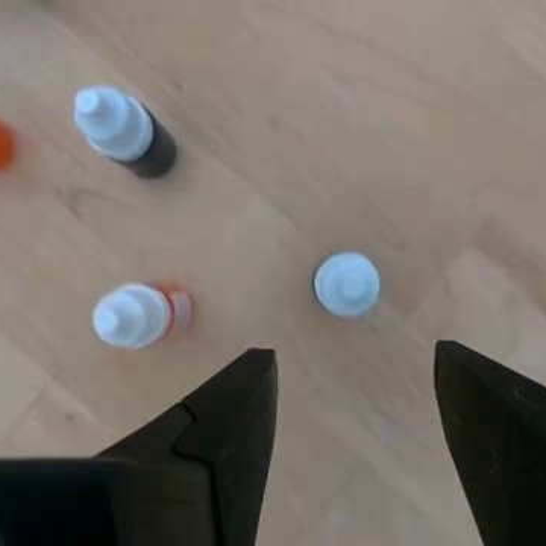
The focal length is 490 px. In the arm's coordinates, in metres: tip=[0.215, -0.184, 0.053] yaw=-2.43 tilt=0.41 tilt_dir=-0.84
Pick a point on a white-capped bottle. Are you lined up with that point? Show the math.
White-capped bottle: at (346, 275)
Where the gripper would land: (343, 341)
Gap right in the image: about -0.001 m
Gap up in the image: about 0.019 m
Image right, in the arm's axes = (cos(yaw), sin(yaw)) = (cos(-2.43), sin(-2.43)) = (-0.757, -0.653)
Image up, in the arm's axes = (-sin(yaw), cos(yaw)) = (0.653, -0.757)
Move = gap right * image right + gap up * image up = -0.001 * (-0.757, -0.653) + 0.019 * (0.653, -0.757) = (0.013, -0.014) m
Goal = tip + move = (0.215, -0.184) + (0.013, -0.014) = (0.228, -0.198) m
Distance to move = sqrt(0.013^2 + (-0.014)^2) = 0.019 m
Lined up (within 0.02 m)? 0.019 < 0.02, so yes
